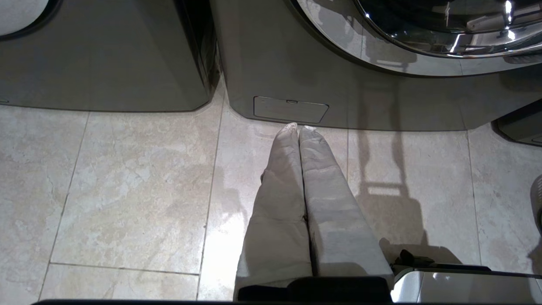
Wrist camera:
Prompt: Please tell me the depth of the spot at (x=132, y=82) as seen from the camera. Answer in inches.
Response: 22.9 inches

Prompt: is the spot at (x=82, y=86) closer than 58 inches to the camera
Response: yes

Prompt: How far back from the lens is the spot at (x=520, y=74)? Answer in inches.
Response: 19.0 inches

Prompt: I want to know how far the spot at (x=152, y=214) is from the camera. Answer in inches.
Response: 26.8 inches

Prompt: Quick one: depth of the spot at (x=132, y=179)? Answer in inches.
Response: 27.5 inches

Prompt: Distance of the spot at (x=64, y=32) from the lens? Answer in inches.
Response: 17.0 inches

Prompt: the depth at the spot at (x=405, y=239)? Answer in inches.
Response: 27.3 inches

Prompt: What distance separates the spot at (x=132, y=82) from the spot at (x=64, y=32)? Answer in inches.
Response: 6.2 inches

